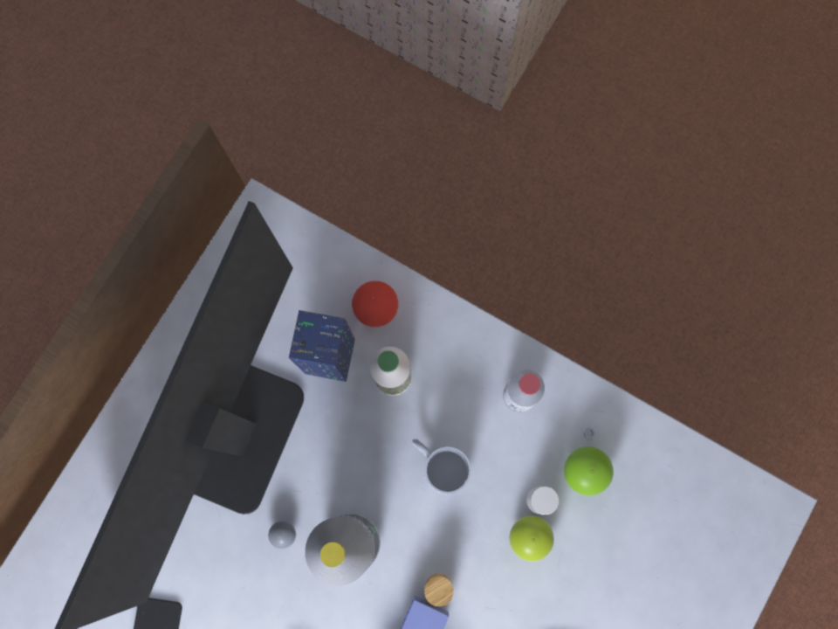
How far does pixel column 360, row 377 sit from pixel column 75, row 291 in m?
1.07 m.
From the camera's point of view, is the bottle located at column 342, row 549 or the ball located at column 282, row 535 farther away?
The ball.
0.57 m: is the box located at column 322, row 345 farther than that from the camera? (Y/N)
Y.
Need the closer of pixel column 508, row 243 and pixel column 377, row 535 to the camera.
Pixel column 377, row 535.
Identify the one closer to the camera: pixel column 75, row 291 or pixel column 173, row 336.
Pixel column 173, row 336.
